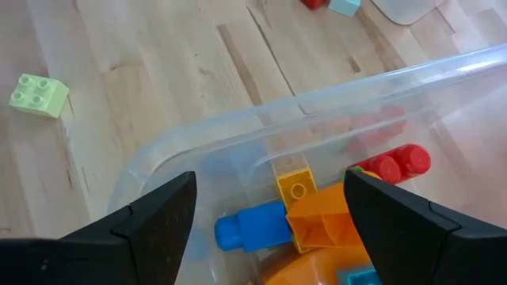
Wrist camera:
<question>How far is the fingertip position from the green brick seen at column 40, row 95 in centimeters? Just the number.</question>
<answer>24.2</answer>
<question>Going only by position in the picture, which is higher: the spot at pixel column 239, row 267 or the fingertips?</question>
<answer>the fingertips</answer>
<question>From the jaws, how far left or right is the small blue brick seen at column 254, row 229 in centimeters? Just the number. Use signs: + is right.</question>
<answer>-0.9</answer>
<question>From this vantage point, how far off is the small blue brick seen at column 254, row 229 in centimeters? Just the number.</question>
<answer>20.1</answer>
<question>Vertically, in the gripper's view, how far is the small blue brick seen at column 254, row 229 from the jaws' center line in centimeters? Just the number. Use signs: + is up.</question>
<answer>-7.9</answer>
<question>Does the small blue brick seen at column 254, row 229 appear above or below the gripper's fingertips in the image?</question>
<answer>below</answer>
